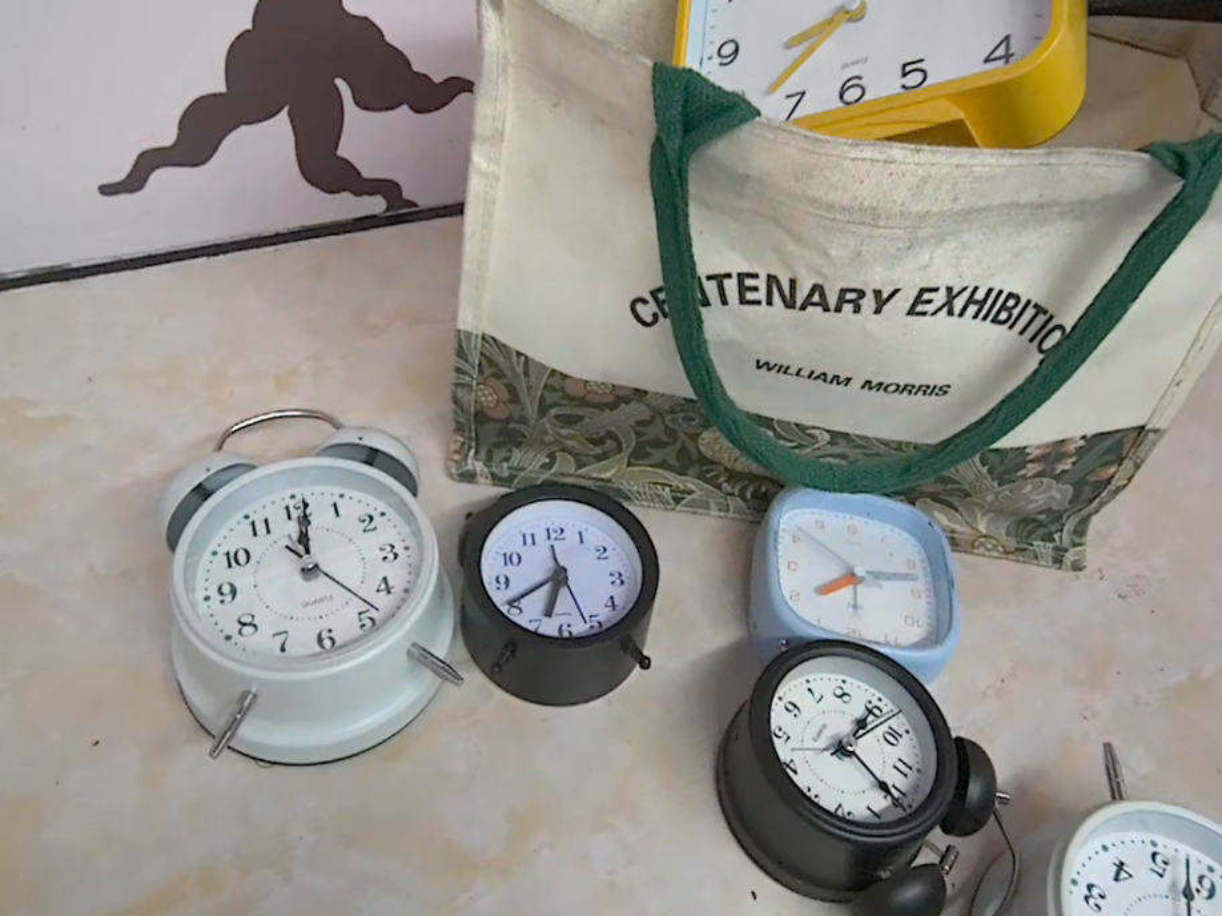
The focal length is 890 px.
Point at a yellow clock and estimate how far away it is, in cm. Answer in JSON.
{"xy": [884, 24], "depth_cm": 32.0}
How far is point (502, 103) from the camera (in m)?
0.30
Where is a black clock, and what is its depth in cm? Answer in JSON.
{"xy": [555, 557], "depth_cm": 39.7}
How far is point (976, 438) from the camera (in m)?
0.39
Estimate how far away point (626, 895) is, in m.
0.34
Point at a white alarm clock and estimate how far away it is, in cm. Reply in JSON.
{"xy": [308, 574], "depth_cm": 35.9}
